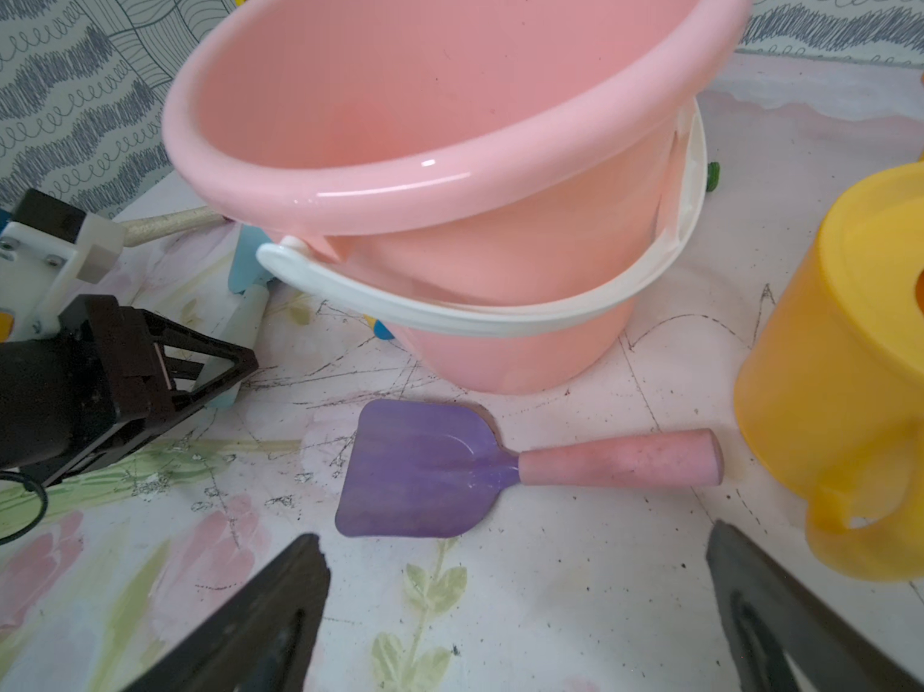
For the yellow watering can near column 918, row 378, what's the left/right correction for the gripper? No need to be exact. Use a full sentence. -> For the fingers to line up with the yellow watering can near column 918, row 378, the hand should shift 115 mm right.
Does the end effector need a leftward or rightward shift to align with the purple spade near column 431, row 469? Use a full sentence. -> In this image, the purple spade sits on the gripper's left.
What is the depth gap between the gripper fingertips and the purple spade, along the approach direction only? No need to be exact. Use a full sentence. -> The fingertips would come level with the purple spade after a forward move of 116 mm.
